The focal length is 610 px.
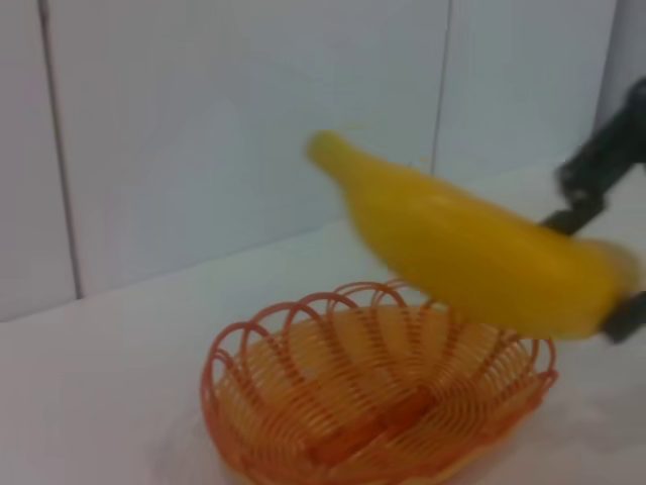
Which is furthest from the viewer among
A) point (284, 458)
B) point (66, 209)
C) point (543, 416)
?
point (66, 209)

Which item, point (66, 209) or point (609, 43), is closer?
point (66, 209)

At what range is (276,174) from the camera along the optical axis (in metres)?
0.506

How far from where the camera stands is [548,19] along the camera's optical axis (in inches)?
28.37

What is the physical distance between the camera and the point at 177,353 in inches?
14.40

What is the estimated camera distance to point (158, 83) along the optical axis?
1.346 feet

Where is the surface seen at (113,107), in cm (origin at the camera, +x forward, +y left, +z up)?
(39.5, 12.9, 8.8)

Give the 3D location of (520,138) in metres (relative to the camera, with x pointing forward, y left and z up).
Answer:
(0.764, -0.252, 0.131)

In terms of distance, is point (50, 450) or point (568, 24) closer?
point (50, 450)

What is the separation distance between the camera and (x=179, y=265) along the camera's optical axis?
1.539ft

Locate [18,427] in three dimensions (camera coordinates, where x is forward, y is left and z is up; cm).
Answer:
(30.2, 14.5, -8.9)

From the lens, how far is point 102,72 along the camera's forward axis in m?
0.383

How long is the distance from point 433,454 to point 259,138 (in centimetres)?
28.6

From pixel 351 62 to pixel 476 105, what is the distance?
0.209m

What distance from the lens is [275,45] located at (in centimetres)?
46.4

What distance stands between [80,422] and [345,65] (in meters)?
0.351

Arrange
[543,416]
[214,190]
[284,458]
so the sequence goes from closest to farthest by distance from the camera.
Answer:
[284,458] → [543,416] → [214,190]

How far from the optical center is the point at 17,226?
0.378 meters

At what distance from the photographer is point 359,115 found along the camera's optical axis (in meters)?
0.552

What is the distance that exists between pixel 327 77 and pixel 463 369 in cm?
28.3

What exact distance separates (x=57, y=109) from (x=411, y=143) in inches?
13.80

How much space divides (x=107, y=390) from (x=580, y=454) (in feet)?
0.789

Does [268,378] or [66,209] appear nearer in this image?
[268,378]
